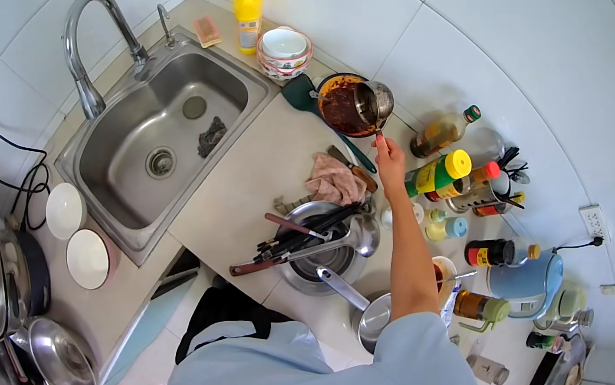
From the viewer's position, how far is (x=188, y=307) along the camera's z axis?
3.579 ft

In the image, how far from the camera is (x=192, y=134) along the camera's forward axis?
2.649 feet

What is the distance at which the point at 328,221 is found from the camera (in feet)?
1.910

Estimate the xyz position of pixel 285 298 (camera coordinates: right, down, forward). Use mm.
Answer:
(-47, 235, 563)

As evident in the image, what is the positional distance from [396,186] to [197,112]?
684 mm

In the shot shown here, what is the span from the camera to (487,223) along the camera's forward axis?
0.730 metres

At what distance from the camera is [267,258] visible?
21.35 inches

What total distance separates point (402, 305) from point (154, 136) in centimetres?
84.5

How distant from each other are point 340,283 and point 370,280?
131 millimetres

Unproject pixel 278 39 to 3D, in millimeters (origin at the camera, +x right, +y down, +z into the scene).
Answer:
(-66, -377, 578)

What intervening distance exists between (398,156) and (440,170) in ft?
0.332

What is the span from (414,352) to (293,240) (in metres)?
0.388

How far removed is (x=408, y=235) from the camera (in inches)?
16.50

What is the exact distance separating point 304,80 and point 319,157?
205 millimetres

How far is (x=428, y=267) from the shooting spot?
38.6cm

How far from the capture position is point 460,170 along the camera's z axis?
1.515 ft

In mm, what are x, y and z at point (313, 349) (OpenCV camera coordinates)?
(14, 275, 410)

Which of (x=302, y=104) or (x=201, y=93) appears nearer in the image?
(x=302, y=104)

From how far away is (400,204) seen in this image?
0.453 metres
